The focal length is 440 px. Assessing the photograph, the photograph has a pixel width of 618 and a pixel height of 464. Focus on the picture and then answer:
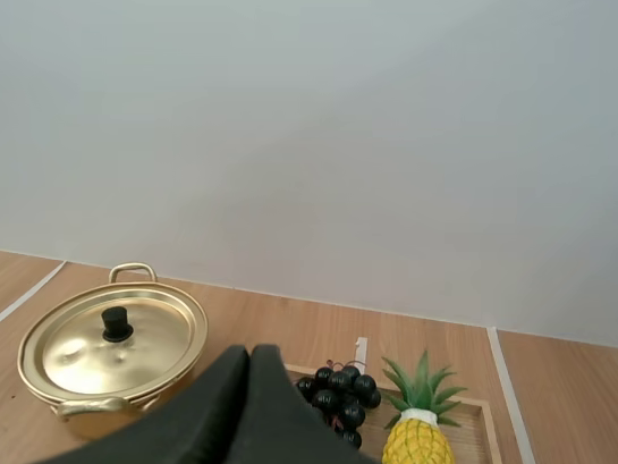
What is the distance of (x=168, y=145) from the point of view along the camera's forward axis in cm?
53.6

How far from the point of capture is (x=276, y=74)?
0.471 metres

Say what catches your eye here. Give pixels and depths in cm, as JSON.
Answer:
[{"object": "pineapple", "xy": [421, 452], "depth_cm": 33.4}, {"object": "tray", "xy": [494, 447], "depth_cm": 39.0}, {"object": "pot", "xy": [112, 349], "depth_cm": 39.8}, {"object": "grapes", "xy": [341, 393], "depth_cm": 39.3}]

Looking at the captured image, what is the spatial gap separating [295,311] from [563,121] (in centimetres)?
37.5

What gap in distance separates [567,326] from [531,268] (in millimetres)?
102

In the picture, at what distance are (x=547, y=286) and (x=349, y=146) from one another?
0.294 metres

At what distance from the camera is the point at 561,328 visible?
558mm

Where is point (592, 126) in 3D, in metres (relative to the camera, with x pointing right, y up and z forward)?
(0.282, 0.105, 0.441)

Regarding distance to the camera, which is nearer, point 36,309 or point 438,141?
point 438,141

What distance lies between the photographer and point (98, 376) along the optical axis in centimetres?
37.6

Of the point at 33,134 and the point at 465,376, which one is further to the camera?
the point at 33,134

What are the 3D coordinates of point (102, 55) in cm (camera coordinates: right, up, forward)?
(-23.1, 19.8, 49.3)

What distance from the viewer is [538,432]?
0.435m

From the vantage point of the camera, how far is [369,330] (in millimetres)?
561

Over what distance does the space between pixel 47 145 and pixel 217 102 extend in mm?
248

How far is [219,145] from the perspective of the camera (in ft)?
1.718

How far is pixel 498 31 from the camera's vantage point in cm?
41.6

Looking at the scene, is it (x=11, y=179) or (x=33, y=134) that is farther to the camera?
(x=11, y=179)
